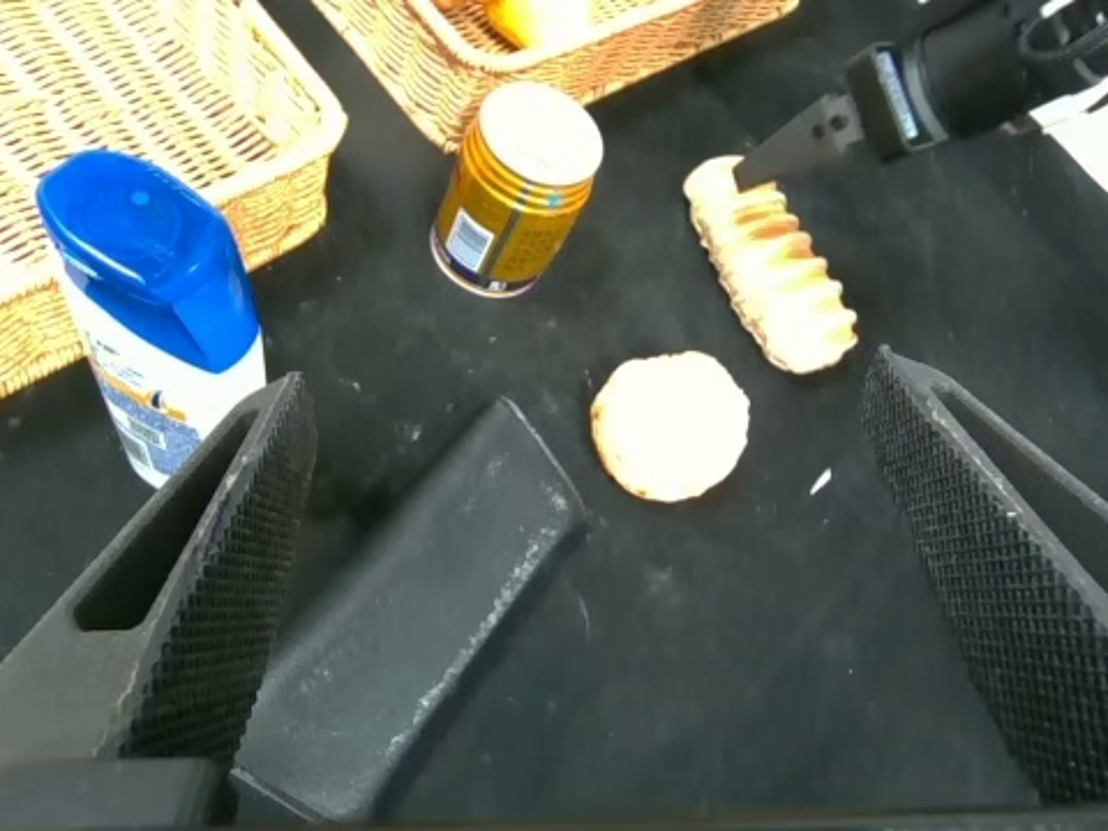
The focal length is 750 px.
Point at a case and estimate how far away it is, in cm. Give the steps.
Location: (414, 601)
Edge pixels: (347, 574), (471, 662)
Apparent size = √((471 − 347)² + (662 − 574)²) = 152 px
Physical size ≈ 6.0 cm
Distance from the camera = focal length × physical size / apparent size = 750 × 6.0 / 152 = 29.6 cm
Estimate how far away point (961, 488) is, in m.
0.097
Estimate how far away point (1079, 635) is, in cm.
7.8
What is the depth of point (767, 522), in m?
0.401
